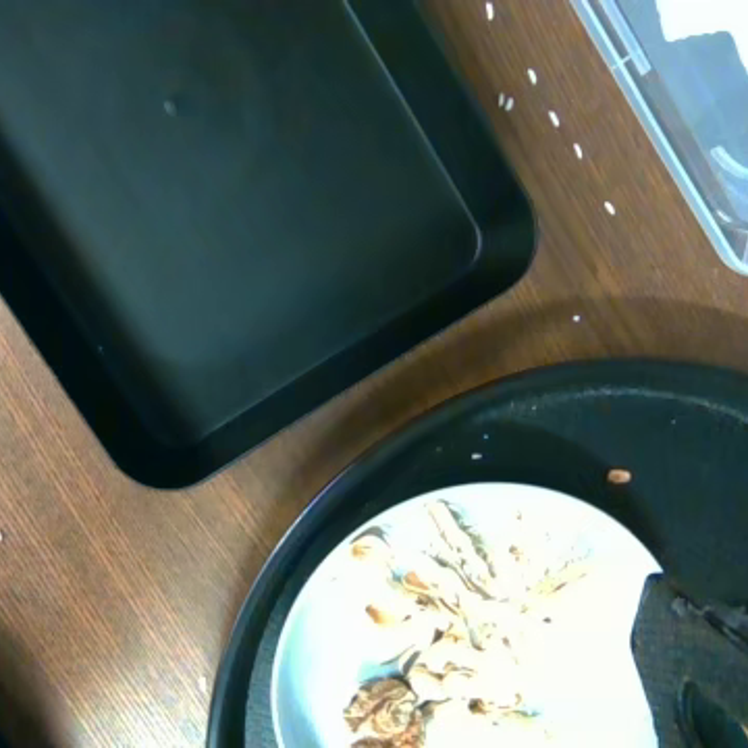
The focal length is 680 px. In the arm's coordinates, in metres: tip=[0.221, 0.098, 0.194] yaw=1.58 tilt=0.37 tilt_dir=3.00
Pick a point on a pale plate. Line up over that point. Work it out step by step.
Pale plate: at (586, 688)
Where the gripper would land: (284, 415)
Error right in the picture ≈ 0.143 m
Error up in the picture ≈ -0.131 m
Picture right, in the arm's axes = (cos(yaw), sin(yaw)) = (cos(1.58), sin(1.58)) = (-0.009, 1.000)
Picture up, in the arm's axes = (-sin(yaw), cos(yaw)) = (-1.000, -0.009)
Move = error right × picture right + error up × picture up = 0.143 × (-0.009, 1.000) + (-0.131) × (-1.000, -0.009) = (0.130, 0.144) m
Goal = tip + move = (0.221, 0.098) + (0.130, 0.144) = (0.351, 0.242) m
Distance to move = √(0.130² + 0.144²) = 0.194 m
Lined up to begin with (within 0.02 m)? 0.194 ≥ 0.02, so no
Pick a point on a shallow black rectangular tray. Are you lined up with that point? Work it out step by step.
Shallow black rectangular tray: at (212, 167)
Where the gripper would land: (284, 415)
Error right in the picture ≈ -0.030 m
Error up in the picture ≈ 0.104 m
Picture right, in the arm's axes = (cos(yaw), sin(yaw)) = (cos(1.58), sin(1.58)) = (-0.009, 1.000)
Picture up, in the arm's axes = (-sin(yaw), cos(yaw)) = (-1.000, -0.009)
Move = error right × picture right + error up × picture up = -0.030 × (-0.009, 1.000) + 0.104 × (-1.000, -0.009) = (-0.104, -0.031) m
Goal = tip + move = (0.221, 0.098) + (-0.104, -0.031) = (0.117, 0.067) m
Distance to move = √((-0.104)² + (-0.031)²) = 0.109 m
Lined up (within 0.02 m)? 0.109 ≥ 0.02, so no
